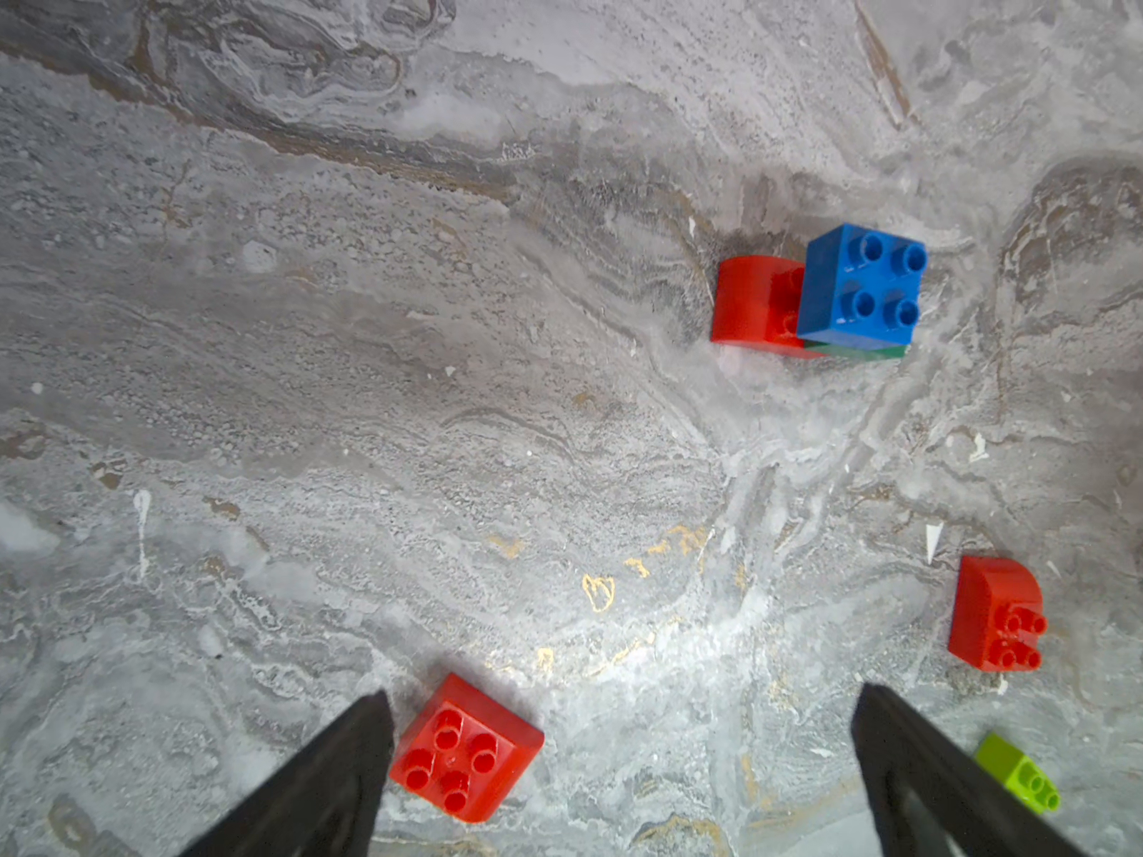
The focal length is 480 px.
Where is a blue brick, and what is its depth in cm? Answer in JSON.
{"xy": [861, 281], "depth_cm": 15.2}
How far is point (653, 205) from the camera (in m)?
0.192
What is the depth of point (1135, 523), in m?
0.267
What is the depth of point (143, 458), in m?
0.159
